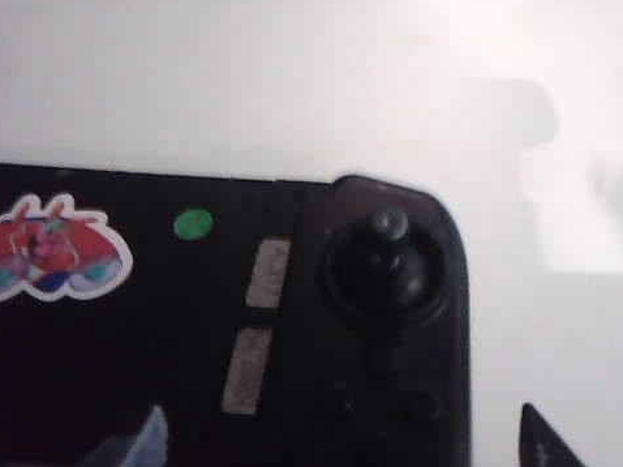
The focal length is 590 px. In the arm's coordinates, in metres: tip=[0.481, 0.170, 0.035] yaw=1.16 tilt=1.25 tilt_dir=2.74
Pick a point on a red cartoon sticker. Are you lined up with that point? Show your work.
Red cartoon sticker: pixel (42, 245)
Going straight down, the gripper lands at: (350, 461)
Offset right in the picture: about -0.085 m
Offset up in the picture: about 0.051 m
Picture right, in the arm's axes = (cos(yaw), sin(yaw)) = (cos(1.16), sin(1.16)) = (0.399, 0.917)
Picture up, in the arm's axes = (-sin(yaw), cos(yaw)) = (-0.917, 0.399)
Move = offset right * picture right + offset up * picture up = -0.085 * (0.399, 0.917) + 0.051 * (-0.917, 0.399) = (-0.081, -0.058) m
New position = tip + move = (0.481, 0.170) + (-0.081, -0.058) = (0.400, 0.112) m
Length of the move = sqrt((-0.081)^2 + (-0.058)^2) = 0.100 m
Lined up (within 0.02 m)? 0.100 >= 0.02, so no
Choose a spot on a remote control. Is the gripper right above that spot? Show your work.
Remote control: pixel (270, 325)
Going straight down, the gripper lands at: (350, 461)
Offset right in the picture: about -0.022 m
Offset up in the picture: about 0.031 m
Picture right, in the arm's axes = (cos(yaw), sin(yaw)) = (cos(1.16), sin(1.16)) = (0.399, 0.917)
Picture up, in the arm's axes = (-sin(yaw), cos(yaw)) = (-0.917, 0.399)
Move = offset right * picture right + offset up * picture up = -0.022 * (0.399, 0.917) + 0.031 * (-0.917, 0.399) = (-0.037, -0.008) m
New position = tip + move = (0.481, 0.170) + (-0.037, -0.008) = (0.444, 0.162) m
Length of the move = sqrt((-0.037)^2 + (-0.008)^2) = 0.038 m
Lined up (within 0.02 m)? 0.038 >= 0.02, so no
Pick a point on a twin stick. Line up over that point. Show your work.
Twin stick: pixel (389, 223)
Going straight down, the gripper lands at: (350, 461)
Offset right in the picture: about 0.006 m
Offset up in the picture: about 0.052 m
Picture right, in the arm's axes = (cos(yaw), sin(yaw)) = (cos(1.16), sin(1.16)) = (0.399, 0.917)
Picture up, in the arm's axes = (-sin(yaw), cos(yaw)) = (-0.917, 0.399)
Move = offset right * picture right + offset up * picture up = 0.006 * (0.399, 0.917) + 0.052 * (-0.917, 0.399) = (-0.045, 0.026) m
New position = tip + move = (0.481, 0.170) + (-0.045, 0.026) = (0.436, 0.196) m
Length of the move = sqrt((-0.045)^2 + 0.026^2) = 0.052 m
Already lined up (within 0.02 m)? 0.052 >= 0.02, so no
